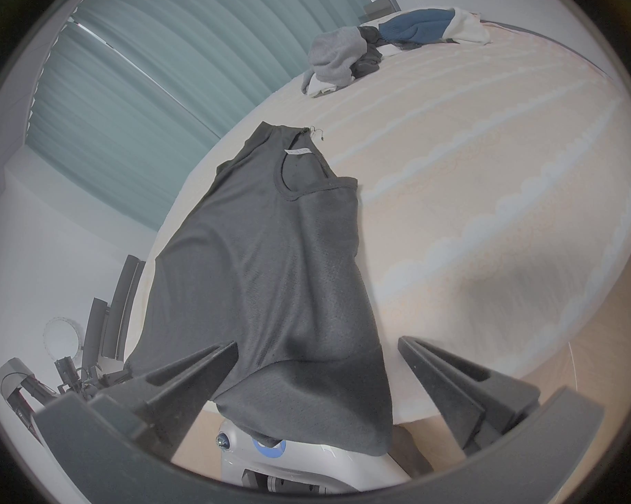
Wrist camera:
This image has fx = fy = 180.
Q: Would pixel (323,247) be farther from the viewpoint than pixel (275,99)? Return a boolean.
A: False
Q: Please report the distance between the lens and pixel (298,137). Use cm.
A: 26.6 centimetres
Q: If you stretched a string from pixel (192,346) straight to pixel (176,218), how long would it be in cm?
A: 72.3 centimetres
